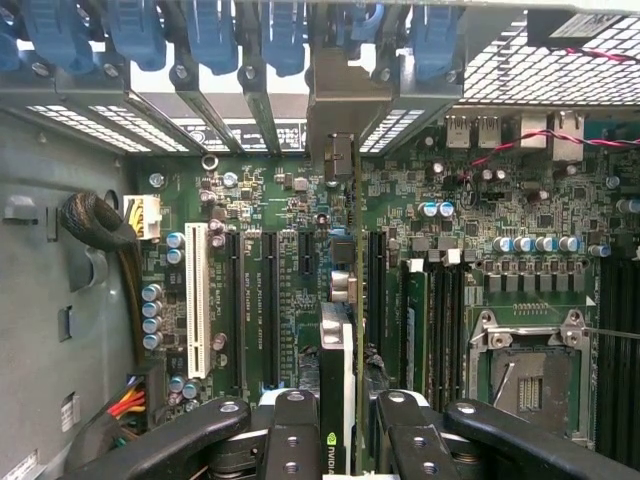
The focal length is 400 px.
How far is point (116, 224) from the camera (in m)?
0.189
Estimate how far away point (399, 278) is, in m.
0.232
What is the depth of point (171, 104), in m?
0.135
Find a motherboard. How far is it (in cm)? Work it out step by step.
Position in the image: (483, 254)
Endpoints: (144, 259), (599, 292)
Apparent size = √((599 - 144)² + (292 - 259)²) = 456 px
Actual size ≈ 27.3 cm
Distance from the camera = focal length · actual size / apparent size = 400 · 27.3 / 456 = 23.9 cm
